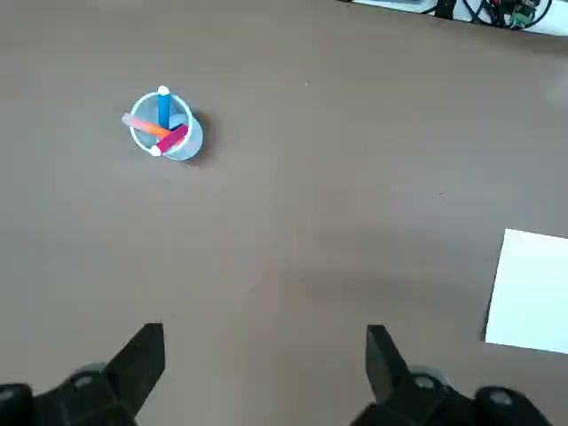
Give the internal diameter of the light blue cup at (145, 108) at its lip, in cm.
8.3
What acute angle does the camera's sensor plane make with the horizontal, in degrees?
3
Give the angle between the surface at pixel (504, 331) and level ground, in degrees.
0
